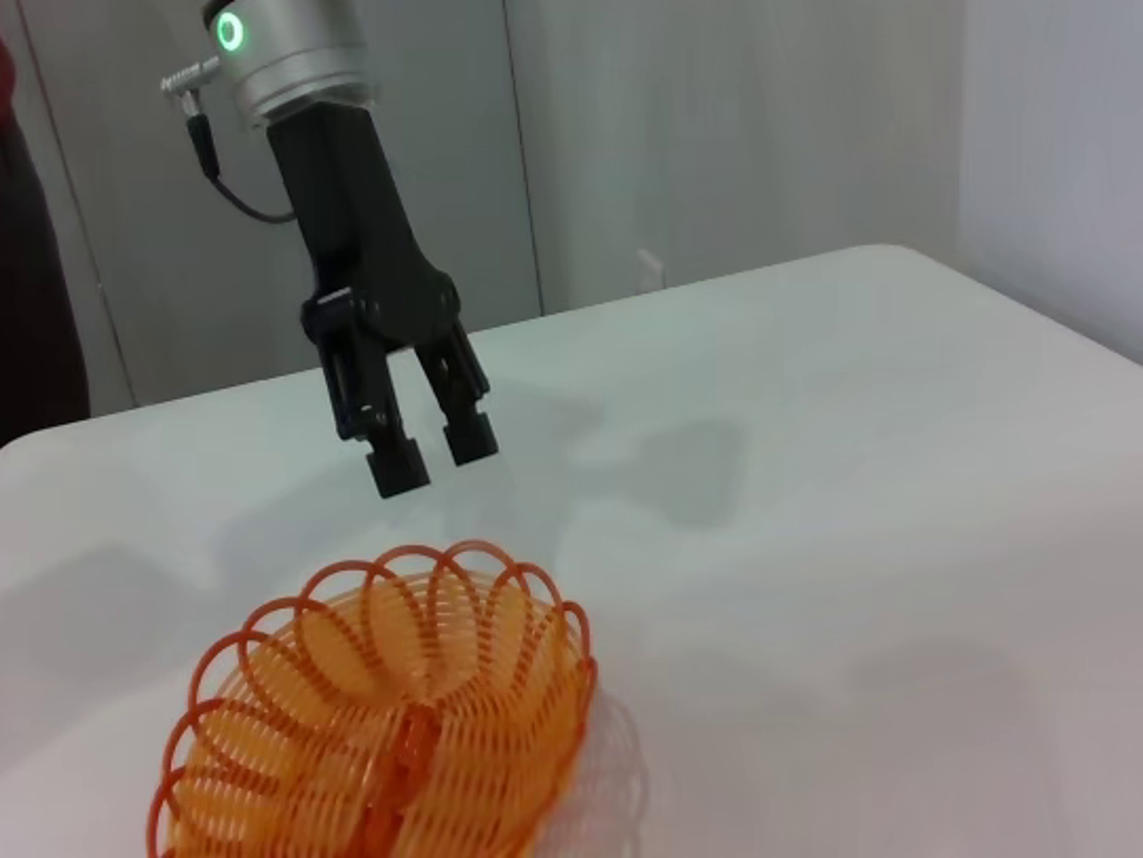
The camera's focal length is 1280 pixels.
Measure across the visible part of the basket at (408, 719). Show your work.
Real span ≈ 16.4 cm
Edges: (189, 699), (590, 699)
Apparent span = 590 - 189 = 401 px
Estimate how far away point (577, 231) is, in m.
1.767
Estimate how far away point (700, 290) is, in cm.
84.6
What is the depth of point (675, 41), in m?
1.254
